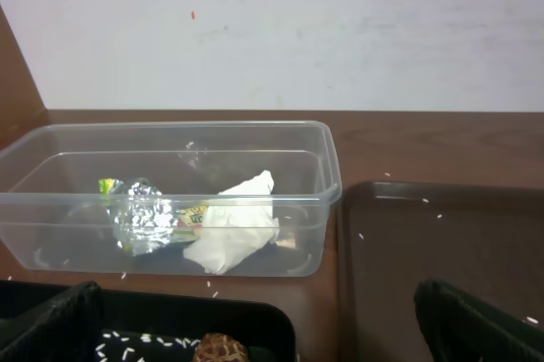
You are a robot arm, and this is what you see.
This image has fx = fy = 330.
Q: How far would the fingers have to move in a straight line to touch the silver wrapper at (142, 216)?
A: ~189 mm
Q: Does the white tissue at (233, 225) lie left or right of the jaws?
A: Left
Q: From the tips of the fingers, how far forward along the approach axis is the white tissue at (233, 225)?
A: ~148 mm
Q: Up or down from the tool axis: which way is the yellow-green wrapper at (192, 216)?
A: Down
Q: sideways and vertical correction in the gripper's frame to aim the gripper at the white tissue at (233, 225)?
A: Left: 21 mm, down: 75 mm
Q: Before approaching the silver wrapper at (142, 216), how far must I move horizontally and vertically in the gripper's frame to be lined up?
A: Left: 93 mm, down: 68 mm
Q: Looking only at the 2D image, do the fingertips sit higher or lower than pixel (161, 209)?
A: Lower
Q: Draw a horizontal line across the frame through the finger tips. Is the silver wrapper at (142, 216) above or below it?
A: Above
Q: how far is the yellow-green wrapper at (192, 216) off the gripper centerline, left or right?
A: Left: 53 mm
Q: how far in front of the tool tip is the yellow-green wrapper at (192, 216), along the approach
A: ~147 mm
